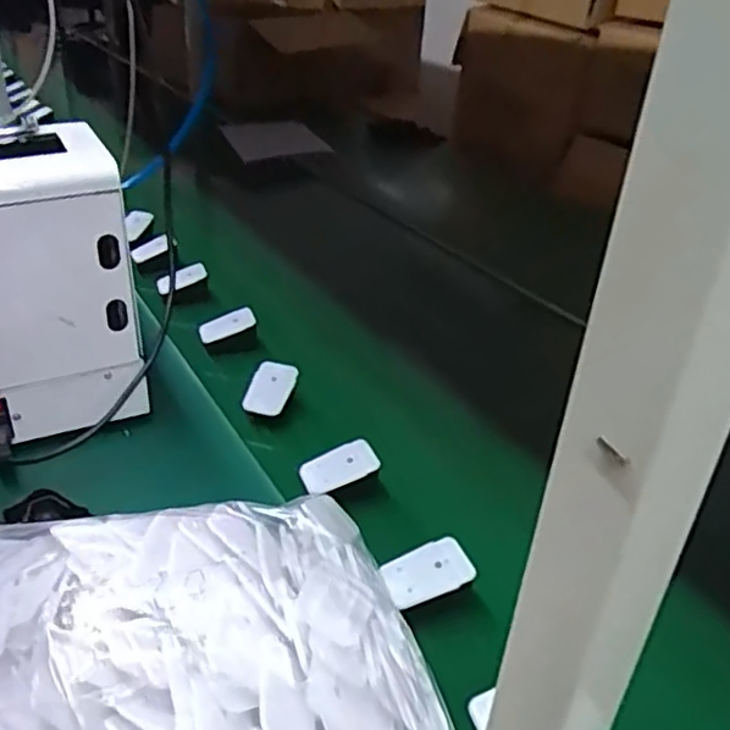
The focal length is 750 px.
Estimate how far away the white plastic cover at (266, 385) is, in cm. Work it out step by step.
Edges: (281, 363), (258, 416)
Real span ≈ 6.1 cm
Span in pixels = √((281 - 258)² + (416 - 363)²) = 58 px
Distance from the camera = focal length · real span / span in pixels = 750 · 6.1 / 58 = 78.9 cm
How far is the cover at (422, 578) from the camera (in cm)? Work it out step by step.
Edges: (388, 589), (467, 556)
Real span ≈ 6.6 cm
Span in pixels = √((467 - 388)² + (589 - 556)²) = 86 px
Distance from the camera = focal length · real span / span in pixels = 750 · 6.6 / 86 = 57.6 cm
